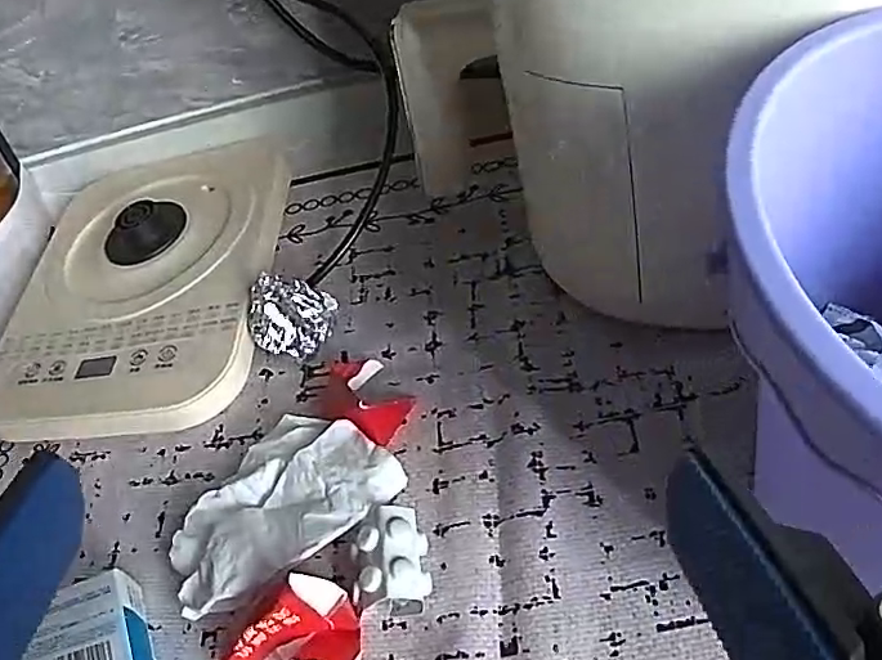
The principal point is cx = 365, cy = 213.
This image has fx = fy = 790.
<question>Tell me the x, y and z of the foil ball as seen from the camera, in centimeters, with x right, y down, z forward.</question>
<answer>(-3.8, 4.1, 38.2)</answer>
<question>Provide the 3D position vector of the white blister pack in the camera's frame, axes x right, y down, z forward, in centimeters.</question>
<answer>(0.9, 12.2, 28.2)</answer>
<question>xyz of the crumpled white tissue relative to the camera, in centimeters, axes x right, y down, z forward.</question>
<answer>(-3.5, 11.1, 32.8)</answer>
